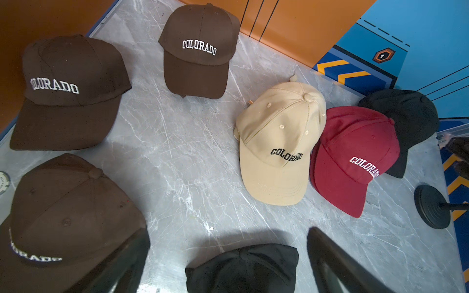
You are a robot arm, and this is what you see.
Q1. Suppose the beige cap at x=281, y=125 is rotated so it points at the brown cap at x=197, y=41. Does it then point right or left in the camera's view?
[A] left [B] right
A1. [A]

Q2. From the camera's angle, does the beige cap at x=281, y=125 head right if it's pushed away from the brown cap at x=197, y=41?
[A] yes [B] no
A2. [A]

